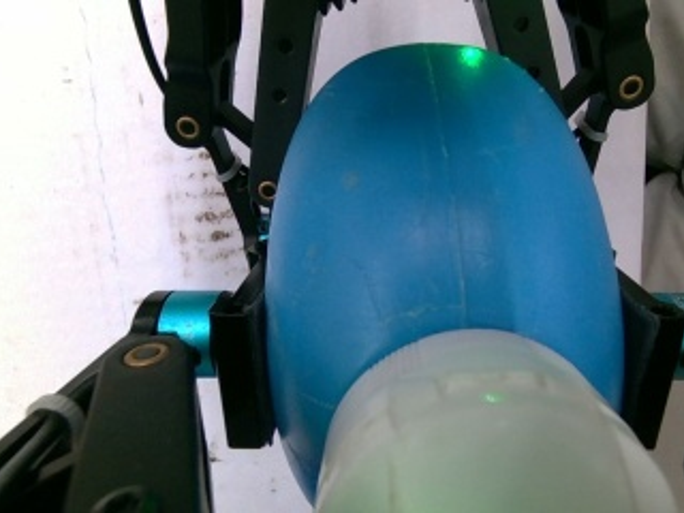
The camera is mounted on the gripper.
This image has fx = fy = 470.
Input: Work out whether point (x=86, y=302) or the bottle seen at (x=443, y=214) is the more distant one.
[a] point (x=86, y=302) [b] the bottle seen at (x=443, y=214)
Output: a
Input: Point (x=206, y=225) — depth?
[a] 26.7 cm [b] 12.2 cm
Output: a
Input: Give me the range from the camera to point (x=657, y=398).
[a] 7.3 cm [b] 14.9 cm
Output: a
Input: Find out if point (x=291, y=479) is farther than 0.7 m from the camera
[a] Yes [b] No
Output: b
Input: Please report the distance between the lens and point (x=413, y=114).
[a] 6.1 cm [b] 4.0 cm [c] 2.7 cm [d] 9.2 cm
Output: a
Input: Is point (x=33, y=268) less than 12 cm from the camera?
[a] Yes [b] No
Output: b
